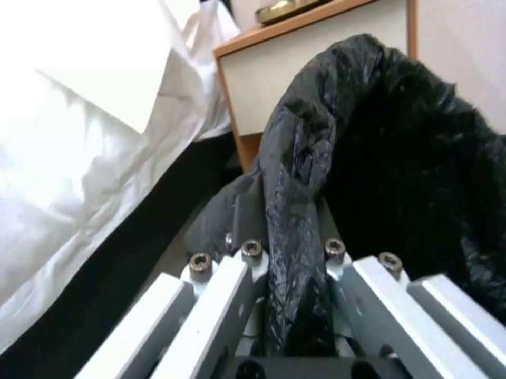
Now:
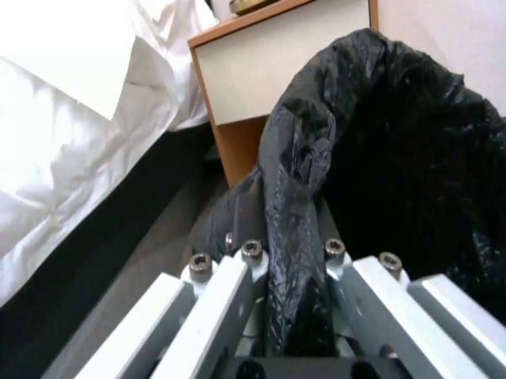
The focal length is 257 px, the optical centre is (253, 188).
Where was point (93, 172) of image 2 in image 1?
[122, 185]
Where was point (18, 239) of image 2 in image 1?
[50, 255]
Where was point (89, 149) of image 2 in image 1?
[118, 162]
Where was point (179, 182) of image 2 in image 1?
[201, 193]
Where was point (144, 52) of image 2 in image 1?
[174, 63]
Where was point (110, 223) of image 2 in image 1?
[136, 236]
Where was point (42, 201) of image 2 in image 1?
[74, 216]
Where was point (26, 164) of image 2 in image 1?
[58, 178]
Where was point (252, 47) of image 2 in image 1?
[280, 57]
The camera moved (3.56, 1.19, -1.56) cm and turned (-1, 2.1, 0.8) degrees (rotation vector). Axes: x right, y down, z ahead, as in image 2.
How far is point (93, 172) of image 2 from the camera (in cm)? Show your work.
In image 1: (122, 185)
Lens distortion: small
Without the rotation = (122, 185) rotated by (1, -2.1, -0.8) degrees = (110, 182)
Disparity in x = 110 - 93 = 17 px
Pixels from centre = 110 - 253 = -143 px
Depth = (focal length * move right - pixels from centre * move ahead) / disparity = (257 * 3.56 - (-143) * (-1.56)) / 17 = (914.92 - 223.08) / 17 = 691.84 / 17 = 40.7 cm
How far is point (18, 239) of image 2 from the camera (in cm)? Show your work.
In image 1: (50, 255)
Lens distortion: small, but non-square pixels can throw off triangulation
Estimated depth ~ 31.9 cm
